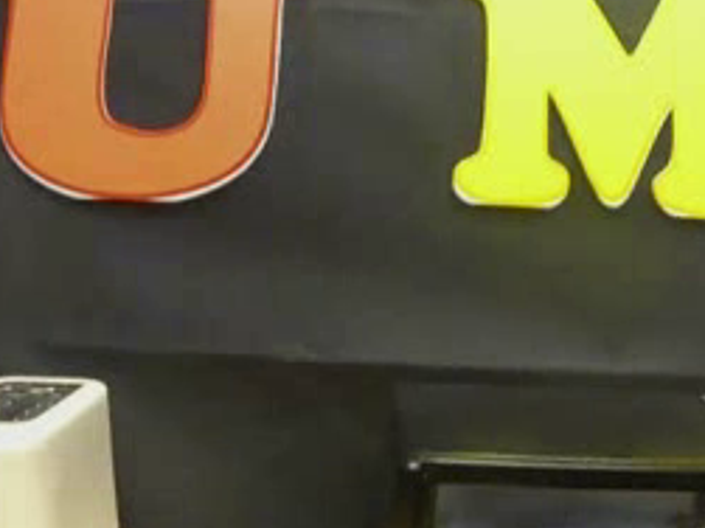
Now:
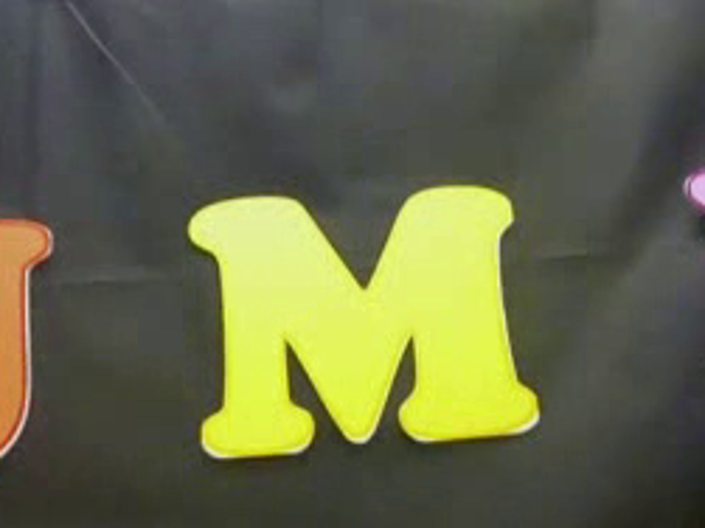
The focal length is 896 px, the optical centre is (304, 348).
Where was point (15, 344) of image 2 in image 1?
[262, 61]
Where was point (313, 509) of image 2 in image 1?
[551, 276]
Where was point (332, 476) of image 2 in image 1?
[575, 243]
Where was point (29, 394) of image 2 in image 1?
[272, 115]
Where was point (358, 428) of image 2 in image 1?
[612, 191]
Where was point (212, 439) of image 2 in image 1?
[463, 182]
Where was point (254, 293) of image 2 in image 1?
[519, 42]
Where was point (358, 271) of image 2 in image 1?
[624, 37]
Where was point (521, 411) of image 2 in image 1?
out of view
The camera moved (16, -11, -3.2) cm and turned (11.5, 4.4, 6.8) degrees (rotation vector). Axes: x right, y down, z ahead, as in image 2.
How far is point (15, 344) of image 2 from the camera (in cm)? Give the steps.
Match in image 1: (262, 61)
Lens distortion: too large to triangulate
Depth by eye ≈ 84.8 cm
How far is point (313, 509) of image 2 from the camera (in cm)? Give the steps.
Match in image 1: (551, 276)
Lens distortion: too large to triangulate
Depth by eye ≈ 83.5 cm
